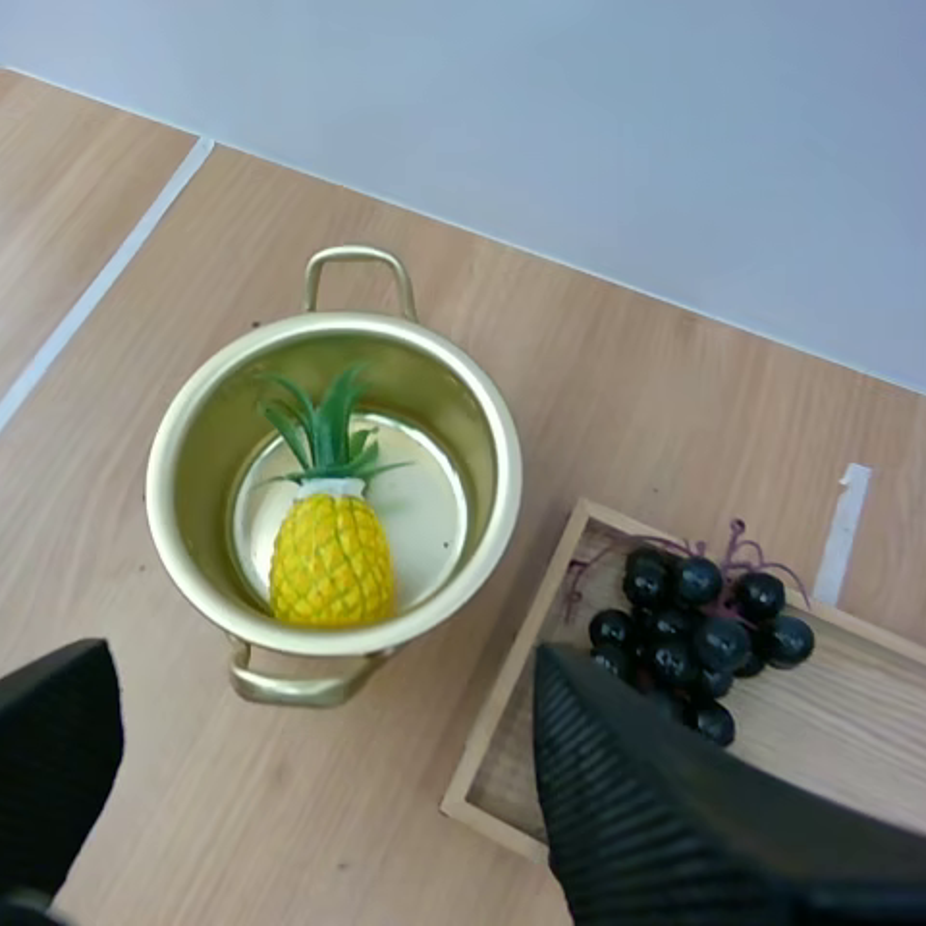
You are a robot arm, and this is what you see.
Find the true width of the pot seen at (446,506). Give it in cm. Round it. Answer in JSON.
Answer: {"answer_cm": 16}
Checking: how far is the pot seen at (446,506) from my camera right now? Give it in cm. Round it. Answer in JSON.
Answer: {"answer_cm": 39}
